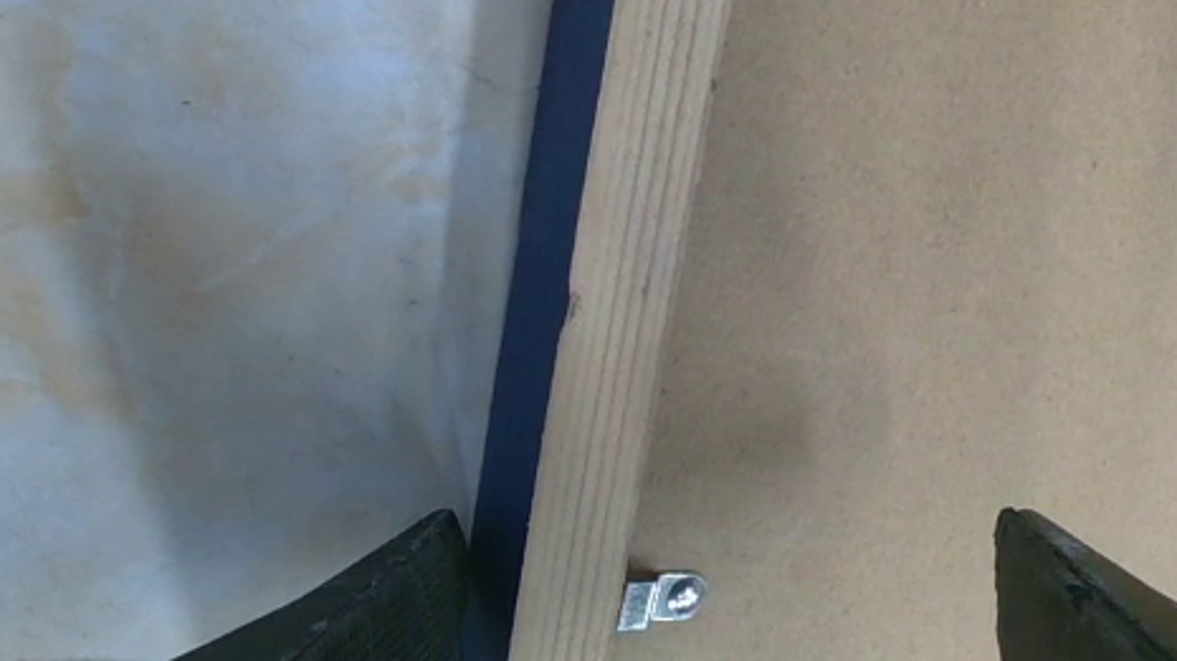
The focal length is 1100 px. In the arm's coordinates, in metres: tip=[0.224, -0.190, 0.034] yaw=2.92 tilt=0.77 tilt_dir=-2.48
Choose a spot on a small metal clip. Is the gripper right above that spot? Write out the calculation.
Small metal clip: pixel (664, 598)
Spot straight below the gripper: (677, 502)
Gap right in the picture ~ -0.003 m
Gap up in the picture ~ -0.015 m
Picture right, in the arm's axes = (cos(yaw), sin(yaw)) = (cos(2.92), sin(2.92)) = (-0.976, 0.220)
Picture up, in the arm's axes = (-sin(yaw), cos(yaw)) = (-0.220, -0.976)
Move = gap right * picture right + gap up * picture up = -0.003 * (-0.976, 0.220) + (-0.015) * (-0.220, -0.976) = (0.006, 0.014) m
Goal = tip + move = (0.224, -0.190) + (0.006, 0.014) = (0.230, -0.176) m
Distance to move = sqrt(0.006**2 + 0.014**2) = 0.015 m
Lined up (within 0.02 m)? 0.015 < 0.02, so yes
